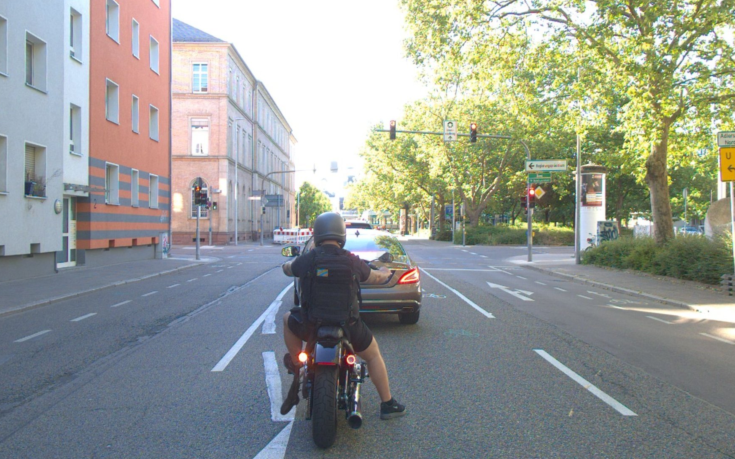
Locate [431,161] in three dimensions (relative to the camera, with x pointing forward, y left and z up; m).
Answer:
(58.00, -5.46, 5.53)

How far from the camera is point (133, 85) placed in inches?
1020

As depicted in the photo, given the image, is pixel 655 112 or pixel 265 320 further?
pixel 655 112

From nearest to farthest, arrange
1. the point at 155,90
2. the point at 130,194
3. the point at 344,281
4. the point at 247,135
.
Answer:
the point at 344,281, the point at 130,194, the point at 155,90, the point at 247,135

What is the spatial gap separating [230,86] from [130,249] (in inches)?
1032

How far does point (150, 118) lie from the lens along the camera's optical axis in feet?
92.7

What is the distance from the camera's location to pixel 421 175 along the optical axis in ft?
229

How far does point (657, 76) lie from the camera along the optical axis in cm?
1769

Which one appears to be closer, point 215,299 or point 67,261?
point 215,299

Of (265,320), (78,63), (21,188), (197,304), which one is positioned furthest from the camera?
(78,63)

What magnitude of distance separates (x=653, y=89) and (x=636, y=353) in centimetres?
1307

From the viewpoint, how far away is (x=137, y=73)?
1036 inches

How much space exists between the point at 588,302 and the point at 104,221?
52.9 feet

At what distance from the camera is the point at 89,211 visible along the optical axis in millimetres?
21874

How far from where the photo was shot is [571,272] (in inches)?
892

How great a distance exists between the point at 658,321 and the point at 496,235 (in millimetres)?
43046

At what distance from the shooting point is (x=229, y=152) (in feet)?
160

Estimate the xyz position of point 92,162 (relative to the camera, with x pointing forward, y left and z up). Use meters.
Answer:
(21.93, 8.85, 2.08)

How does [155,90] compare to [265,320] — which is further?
[155,90]

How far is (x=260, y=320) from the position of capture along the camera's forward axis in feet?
36.6

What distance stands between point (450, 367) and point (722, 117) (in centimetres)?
1837

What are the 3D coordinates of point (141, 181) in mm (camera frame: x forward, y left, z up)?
(26953, 8970, 1802)

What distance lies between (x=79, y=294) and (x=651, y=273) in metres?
15.8
